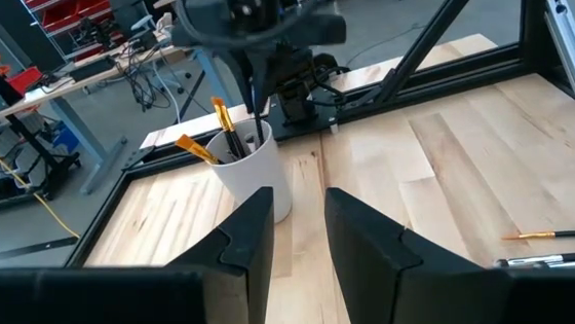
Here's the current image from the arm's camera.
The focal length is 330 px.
Q: in the gripper's own frame, how should the end effector translate to align with the loose brushes located at (550, 235)? Roughly is fine. Answer: right 25 cm, down 12 cm
If we only count the gripper's forward direction, how far is the loose brushes located at (550, 235) from the fingertips? Roughly is fine. Answer: about 16 cm
